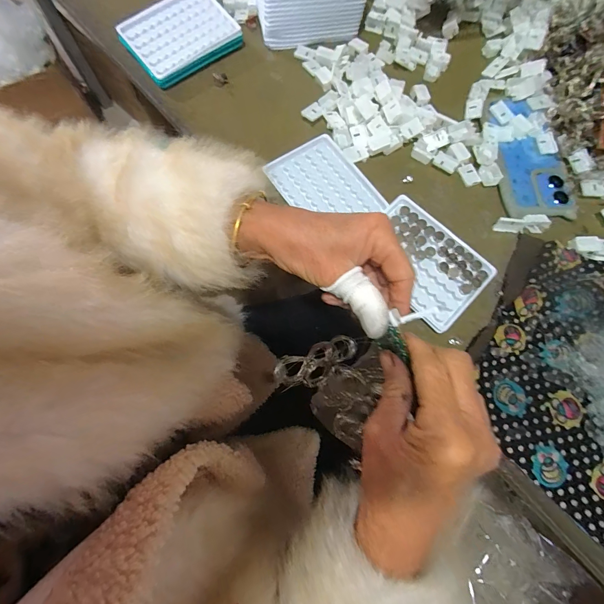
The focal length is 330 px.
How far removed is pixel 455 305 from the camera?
331mm

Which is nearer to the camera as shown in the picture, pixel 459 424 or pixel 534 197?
pixel 459 424

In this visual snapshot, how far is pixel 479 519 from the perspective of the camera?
2.952 feet

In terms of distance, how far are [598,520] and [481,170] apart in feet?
1.199

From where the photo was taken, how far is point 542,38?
0.418 meters

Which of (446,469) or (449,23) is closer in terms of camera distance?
(446,469)

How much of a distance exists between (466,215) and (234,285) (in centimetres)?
28.3

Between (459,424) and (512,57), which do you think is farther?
(512,57)

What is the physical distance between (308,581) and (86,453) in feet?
0.503

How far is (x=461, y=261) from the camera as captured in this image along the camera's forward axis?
34.1 cm

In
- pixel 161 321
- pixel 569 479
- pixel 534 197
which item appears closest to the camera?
pixel 161 321

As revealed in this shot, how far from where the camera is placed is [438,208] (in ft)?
1.260

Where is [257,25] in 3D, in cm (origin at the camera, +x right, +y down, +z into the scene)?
(-6.2, -38.7, 45.5)

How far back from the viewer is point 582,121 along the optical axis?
1.274 ft

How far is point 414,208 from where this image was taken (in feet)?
1.166

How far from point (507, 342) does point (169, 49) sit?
527 millimetres

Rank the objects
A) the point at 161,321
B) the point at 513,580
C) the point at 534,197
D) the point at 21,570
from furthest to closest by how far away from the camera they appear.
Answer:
the point at 513,580
the point at 534,197
the point at 161,321
the point at 21,570

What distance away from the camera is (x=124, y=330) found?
191 millimetres

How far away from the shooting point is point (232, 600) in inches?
7.35

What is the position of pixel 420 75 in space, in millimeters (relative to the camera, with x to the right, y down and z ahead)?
(160, -306, 440)

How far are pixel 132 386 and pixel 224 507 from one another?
111 mm

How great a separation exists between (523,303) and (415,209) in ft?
0.478

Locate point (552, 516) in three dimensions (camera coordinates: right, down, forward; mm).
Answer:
(219, 188, 284)
